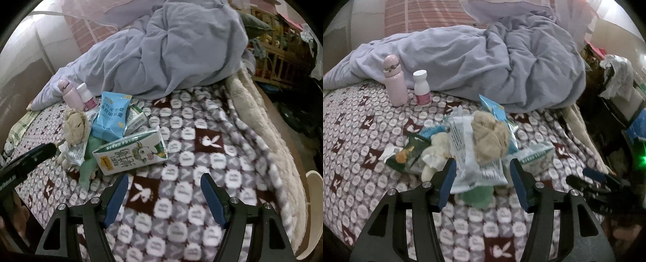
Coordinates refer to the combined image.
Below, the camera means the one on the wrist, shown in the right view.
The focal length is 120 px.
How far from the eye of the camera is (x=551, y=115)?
14.20 inches

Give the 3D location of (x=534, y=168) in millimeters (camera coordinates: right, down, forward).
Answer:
(94, 66, 206)

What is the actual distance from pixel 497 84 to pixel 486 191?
0.247m

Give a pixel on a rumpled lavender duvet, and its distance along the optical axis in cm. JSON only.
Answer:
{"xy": [484, 60], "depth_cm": 27.8}

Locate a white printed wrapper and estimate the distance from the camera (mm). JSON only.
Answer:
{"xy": [468, 153], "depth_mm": 164}

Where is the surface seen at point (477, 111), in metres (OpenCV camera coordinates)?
(-0.006, -0.025, 0.156)

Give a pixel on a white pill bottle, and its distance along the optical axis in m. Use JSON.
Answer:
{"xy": [422, 88], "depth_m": 0.302}

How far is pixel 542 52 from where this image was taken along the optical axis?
27.0 centimetres

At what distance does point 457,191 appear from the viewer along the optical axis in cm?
16.3

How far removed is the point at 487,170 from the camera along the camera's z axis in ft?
0.516

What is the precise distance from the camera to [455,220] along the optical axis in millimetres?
161

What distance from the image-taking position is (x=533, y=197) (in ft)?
0.224

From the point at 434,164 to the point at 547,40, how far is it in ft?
1.357

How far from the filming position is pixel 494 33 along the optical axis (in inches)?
12.30

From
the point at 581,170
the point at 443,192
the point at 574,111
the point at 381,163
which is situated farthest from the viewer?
the point at 574,111

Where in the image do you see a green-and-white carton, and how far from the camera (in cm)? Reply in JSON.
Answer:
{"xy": [535, 155], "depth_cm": 20.5}

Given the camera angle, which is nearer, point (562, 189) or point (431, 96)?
point (562, 189)

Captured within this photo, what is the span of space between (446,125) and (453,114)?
0.028 metres

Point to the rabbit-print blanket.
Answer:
(363, 141)

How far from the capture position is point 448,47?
288 mm

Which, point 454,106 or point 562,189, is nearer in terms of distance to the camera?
point 562,189

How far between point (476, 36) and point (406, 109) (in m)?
0.308

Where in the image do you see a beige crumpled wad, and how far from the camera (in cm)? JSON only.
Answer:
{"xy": [490, 137], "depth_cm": 14.7}
